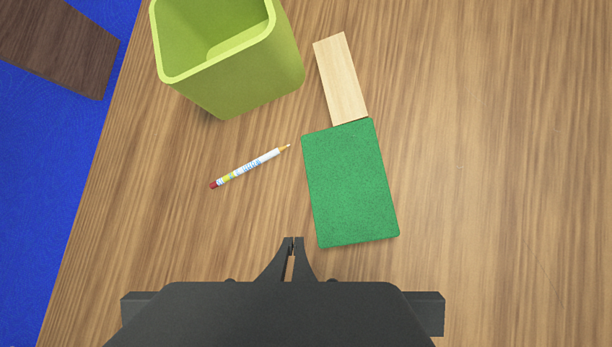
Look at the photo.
> What is the up/down distance the TCP must travel in the tool frame to align with the bin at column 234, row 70?
a. 12.7 cm down
b. 12.7 cm up
b
> Left or right of the claw is the spot at column 396, row 236?
a. right
b. left
a
> fingertips—the pen distance?
a. 23.1 cm
b. 16.1 cm
b
